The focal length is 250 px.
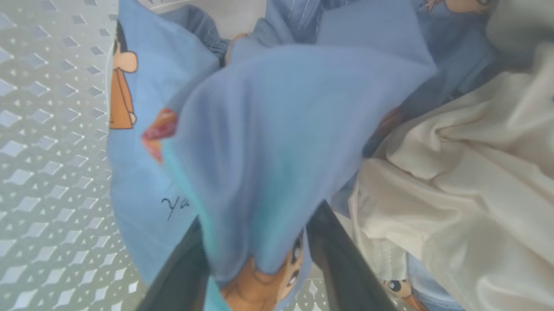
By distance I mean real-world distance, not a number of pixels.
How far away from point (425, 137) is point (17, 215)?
0.169m

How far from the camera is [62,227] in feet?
0.368

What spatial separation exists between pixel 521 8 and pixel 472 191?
6.2 cm

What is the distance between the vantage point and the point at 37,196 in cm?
10.2

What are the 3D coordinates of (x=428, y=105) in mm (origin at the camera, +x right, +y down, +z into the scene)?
(67, -22, 113)

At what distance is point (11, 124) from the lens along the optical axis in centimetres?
9.2

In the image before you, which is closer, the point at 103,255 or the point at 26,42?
the point at 26,42

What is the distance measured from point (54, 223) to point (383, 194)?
0.500 ft

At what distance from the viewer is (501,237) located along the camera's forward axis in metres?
0.085

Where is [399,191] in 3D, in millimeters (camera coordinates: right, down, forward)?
(57, 17, 118)

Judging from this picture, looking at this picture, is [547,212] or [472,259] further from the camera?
[472,259]

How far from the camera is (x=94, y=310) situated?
0.120 m

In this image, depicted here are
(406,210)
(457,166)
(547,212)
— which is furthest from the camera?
(406,210)

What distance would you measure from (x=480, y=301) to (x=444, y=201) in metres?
0.042

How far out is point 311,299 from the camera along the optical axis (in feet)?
0.534

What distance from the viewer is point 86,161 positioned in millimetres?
124

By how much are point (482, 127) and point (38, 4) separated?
0.166m

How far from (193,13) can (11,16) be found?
76 mm

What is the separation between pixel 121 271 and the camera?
0.463 ft

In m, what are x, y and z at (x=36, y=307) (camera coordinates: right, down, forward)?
(-0.102, 0.065, 0.099)

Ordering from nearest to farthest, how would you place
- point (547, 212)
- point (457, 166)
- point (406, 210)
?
1. point (547, 212)
2. point (457, 166)
3. point (406, 210)

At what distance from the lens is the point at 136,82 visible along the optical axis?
0.107 metres

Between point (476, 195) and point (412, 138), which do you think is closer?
point (476, 195)
